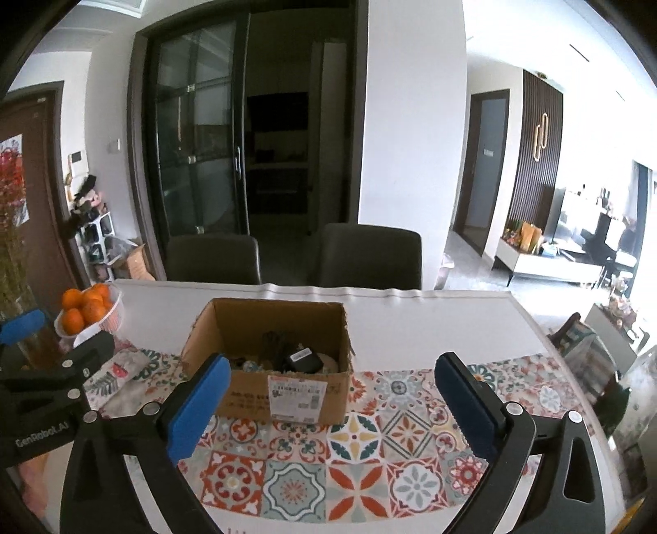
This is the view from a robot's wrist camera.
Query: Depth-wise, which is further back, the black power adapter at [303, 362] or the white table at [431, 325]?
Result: In this photo, of the black power adapter at [303, 362] and the white table at [431, 325], the more distant one is the white table.
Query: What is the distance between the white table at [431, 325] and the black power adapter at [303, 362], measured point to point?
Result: The Euclidean distance from the white table at [431, 325] to the black power adapter at [303, 362] measures 36.4 cm.
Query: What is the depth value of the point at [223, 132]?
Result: In this image, the depth of the point at [223, 132] is roughly 126.6 cm.
